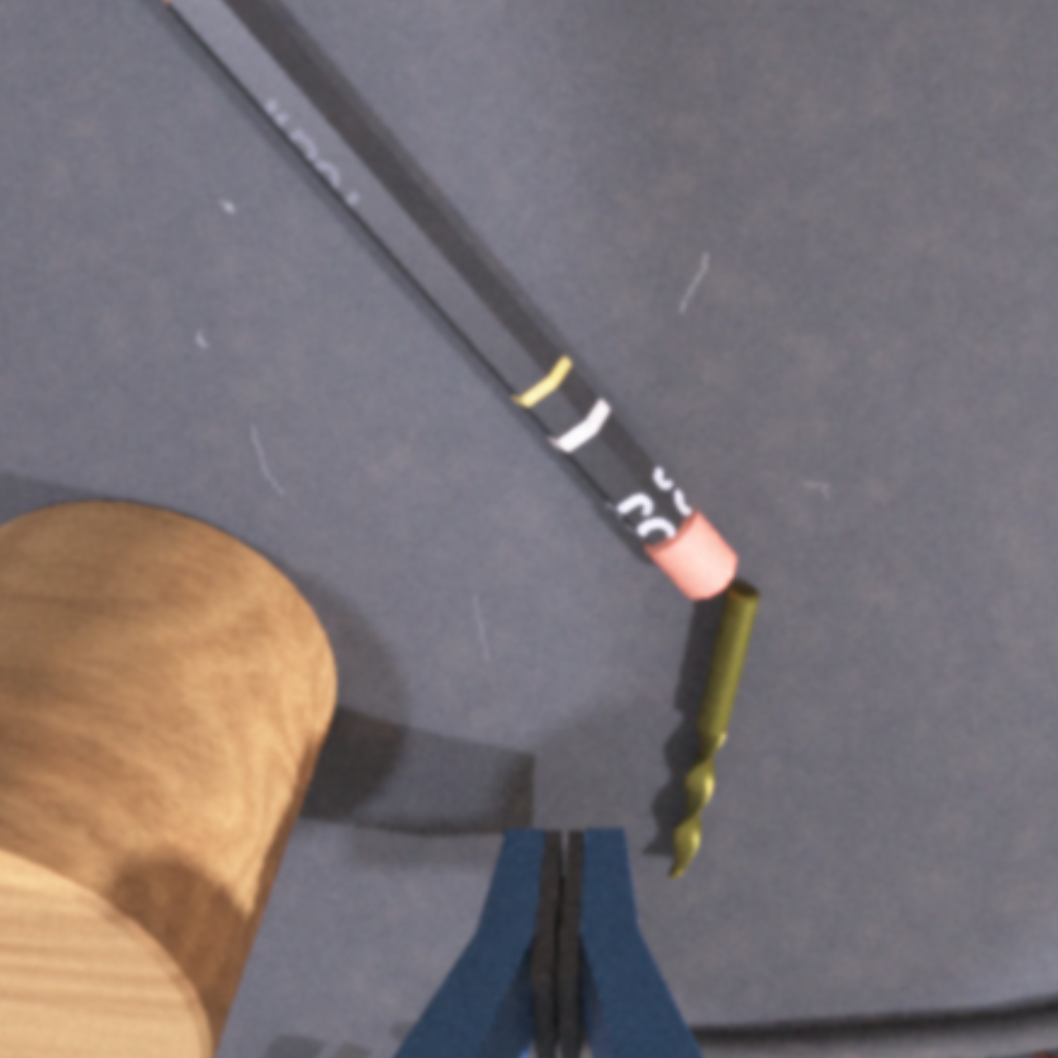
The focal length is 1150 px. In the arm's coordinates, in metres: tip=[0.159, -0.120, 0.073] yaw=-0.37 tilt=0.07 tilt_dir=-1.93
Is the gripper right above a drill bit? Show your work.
Drill bit: pixel (716, 713)
Spot straight below the gripper: (571, 808)
Offset right in the image ≈ 0.021 m
Offset up in the image ≈ 0.023 m
Image right, in the arm's axes = (cos(yaw), sin(yaw)) = (cos(-0.37), sin(-0.37)) = (0.932, -0.362)
Image up, in the arm's axes = (-sin(yaw), cos(yaw)) = (0.362, 0.932)
Move = offset right × image right + offset up × image up = 0.021 × (0.932, -0.362) + 0.023 × (0.362, 0.932) = (0.028, 0.014) m
Target = tip + move = (0.159, -0.120) + (0.028, 0.014) = (0.187, -0.106) m
Length of the move = √(0.028² + 0.014²) = 0.031 m
Lined up (within 0.02 m)? 0.031 ≥ 0.02, so no
